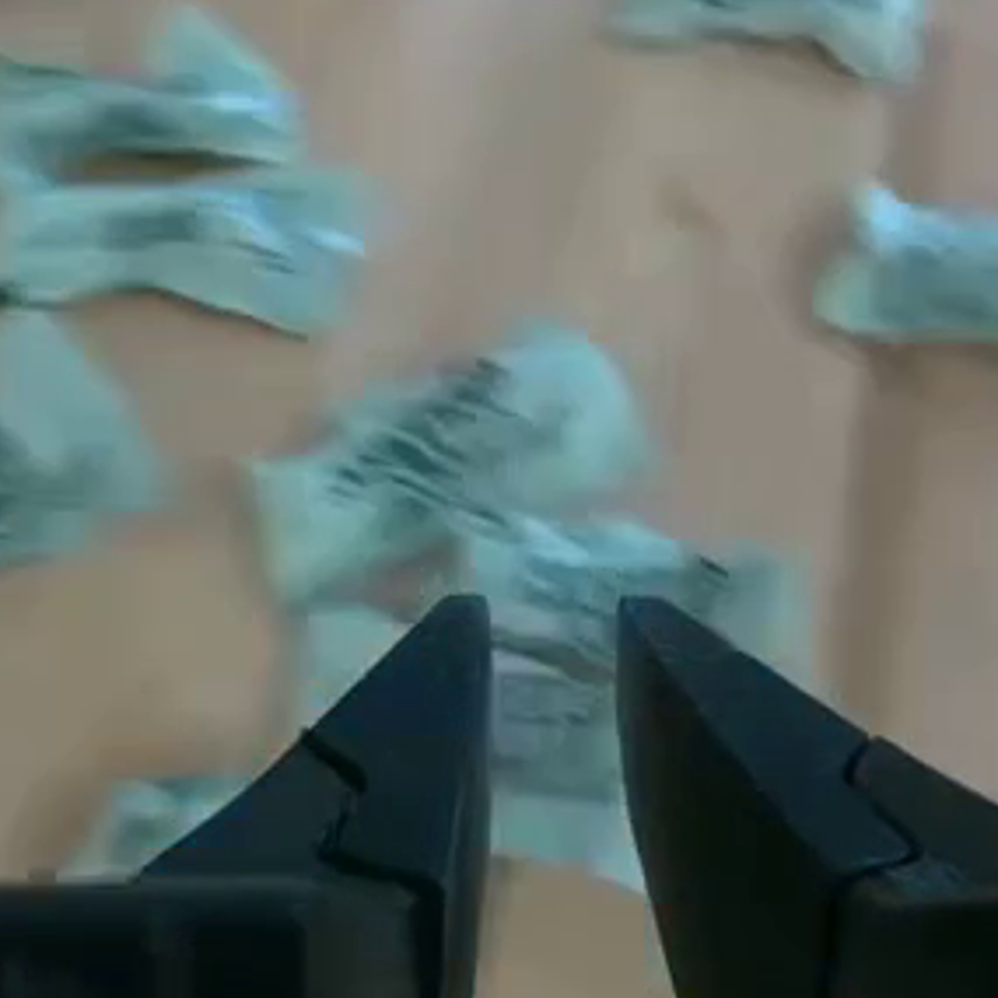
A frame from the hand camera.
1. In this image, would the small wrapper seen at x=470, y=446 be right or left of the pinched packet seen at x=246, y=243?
Right.
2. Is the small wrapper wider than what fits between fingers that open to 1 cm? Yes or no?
Yes.
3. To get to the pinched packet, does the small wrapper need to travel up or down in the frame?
Up.
